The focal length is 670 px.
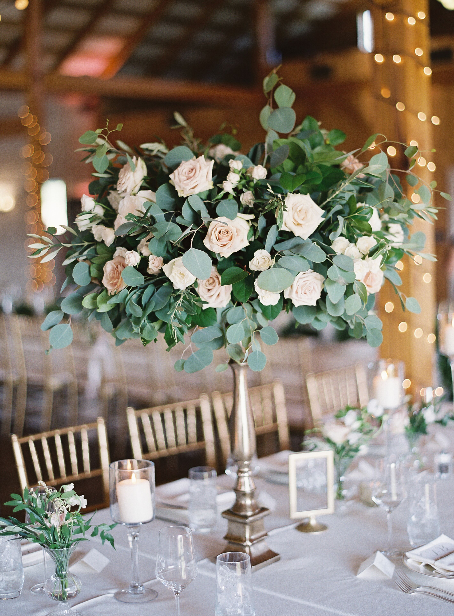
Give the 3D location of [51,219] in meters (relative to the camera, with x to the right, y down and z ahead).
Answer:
(-2.43, -1.23, 9.23)

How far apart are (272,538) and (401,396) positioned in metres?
0.66

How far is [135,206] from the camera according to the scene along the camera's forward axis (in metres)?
1.38

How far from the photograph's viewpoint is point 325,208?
4.65 feet

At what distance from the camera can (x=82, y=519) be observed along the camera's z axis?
1265 millimetres

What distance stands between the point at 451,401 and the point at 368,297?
200 cm

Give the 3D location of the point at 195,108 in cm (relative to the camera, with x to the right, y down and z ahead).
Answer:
(-53, -338, 1125)

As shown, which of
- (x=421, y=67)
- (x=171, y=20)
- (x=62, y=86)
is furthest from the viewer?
(x=171, y=20)

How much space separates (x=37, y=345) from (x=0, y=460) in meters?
1.17

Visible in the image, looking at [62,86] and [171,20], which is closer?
[62,86]

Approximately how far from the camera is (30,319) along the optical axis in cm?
561

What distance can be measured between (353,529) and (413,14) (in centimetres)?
258

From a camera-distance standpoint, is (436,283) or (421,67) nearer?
(421,67)

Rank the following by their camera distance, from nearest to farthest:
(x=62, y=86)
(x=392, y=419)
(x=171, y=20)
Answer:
(x=392, y=419)
(x=62, y=86)
(x=171, y=20)

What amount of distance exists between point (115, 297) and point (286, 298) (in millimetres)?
369

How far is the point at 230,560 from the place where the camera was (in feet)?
3.78

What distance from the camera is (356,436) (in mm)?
1854

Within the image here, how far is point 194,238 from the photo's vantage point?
136 cm

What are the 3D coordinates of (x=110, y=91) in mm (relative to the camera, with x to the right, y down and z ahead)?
(-1473, -2728, 8398)

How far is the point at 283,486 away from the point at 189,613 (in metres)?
0.81

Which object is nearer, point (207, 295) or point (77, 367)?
point (207, 295)

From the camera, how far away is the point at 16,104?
36.4ft

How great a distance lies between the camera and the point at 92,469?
454 centimetres
